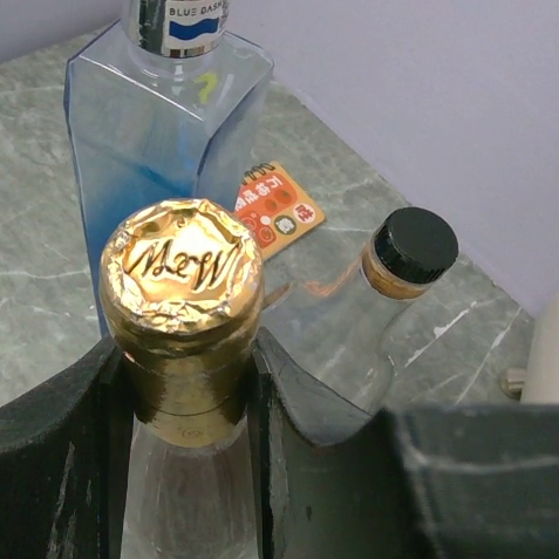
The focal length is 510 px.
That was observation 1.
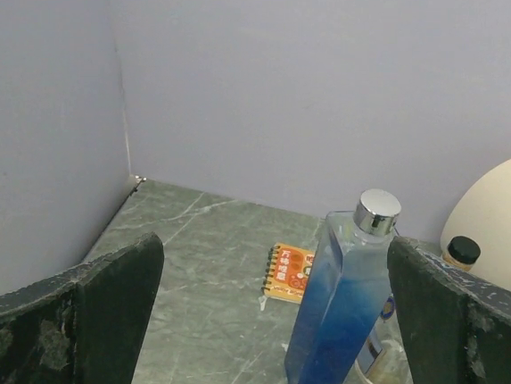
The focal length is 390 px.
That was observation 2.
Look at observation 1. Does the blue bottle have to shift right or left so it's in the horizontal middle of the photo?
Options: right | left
right
